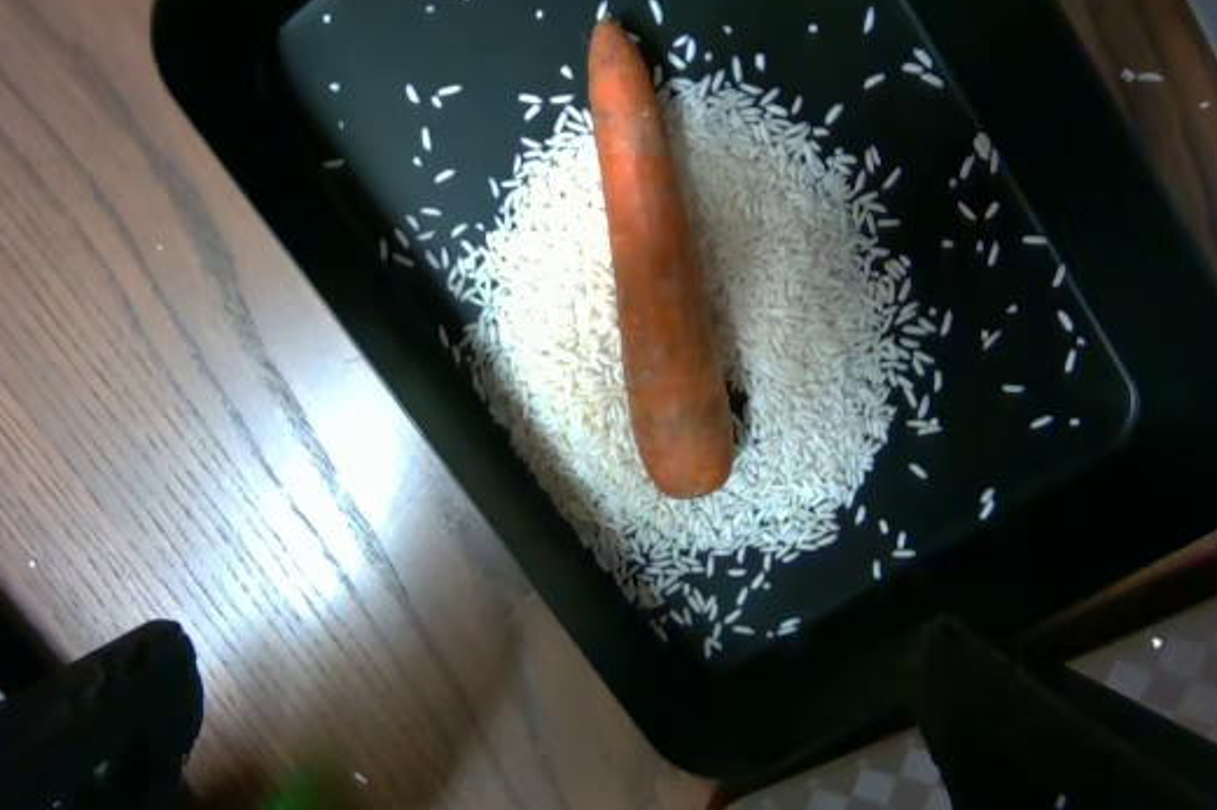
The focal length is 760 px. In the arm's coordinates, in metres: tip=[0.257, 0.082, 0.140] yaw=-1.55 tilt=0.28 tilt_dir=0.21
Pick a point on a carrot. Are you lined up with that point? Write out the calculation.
Carrot: at (673, 369)
Spot straight below the gripper: (570, 413)
Offset right in the image ≈ 0.029 m
Offset up in the image ≈ 0.018 m
Image right, in the arm's axes = (cos(yaw), sin(yaw)) = (cos(-1.55), sin(-1.55)) = (0.021, -1.000)
Image up, in the arm's axes = (-sin(yaw), cos(yaw)) = (1.000, 0.021)
Move = offset right × image right + offset up × image up = 0.029 × (0.021, -1.000) + 0.018 × (1.000, 0.021) = (0.019, -0.029) m
New position = tip + move = (0.257, 0.082) + (0.019, -0.029) = (0.276, 0.053) m
Distance to move = √(0.019² + (-0.029)²) = 0.035 m
Lined up (within 0.02 m)? 0.035 ≥ 0.02, so no
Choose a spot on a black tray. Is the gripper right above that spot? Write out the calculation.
Black tray: at (1173, 400)
Spot straight below the gripper: (570, 413)
Offset right in the image ≈ 0.174 m
Offset up in the image ≈ 0.009 m
Image right, in the arm's axes = (cos(yaw), sin(yaw)) = (cos(-1.55), sin(-1.55)) = (0.021, -1.000)
Image up, in the arm's axes = (-sin(yaw), cos(yaw)) = (1.000, 0.021)
Move = offset right × image right + offset up × image up = 0.174 × (0.021, -1.000) + 0.009 × (1.000, 0.021) = (0.013, -0.174) m
New position = tip + move = (0.257, 0.082) + (0.013, -0.174) = (0.270, -0.092) m
Distance to move = √(0.013² + (-0.174)²) = 0.174 m
Lined up (within 0.02 m)? 0.174 ≥ 0.02, so no
